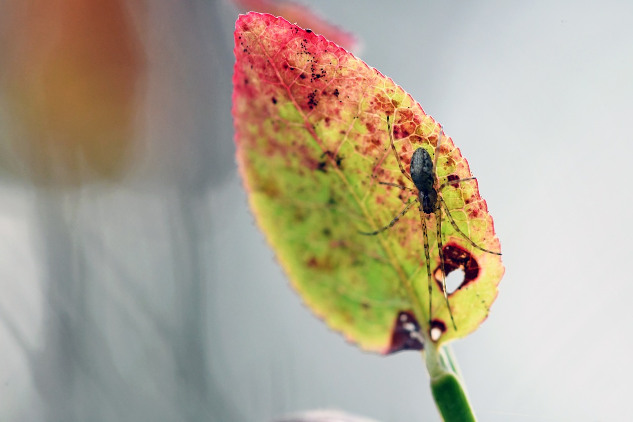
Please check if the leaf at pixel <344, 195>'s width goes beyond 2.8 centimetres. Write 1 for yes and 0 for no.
0

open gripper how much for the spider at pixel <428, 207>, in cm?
0.9 centimetres

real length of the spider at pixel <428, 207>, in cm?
1.6 centimetres

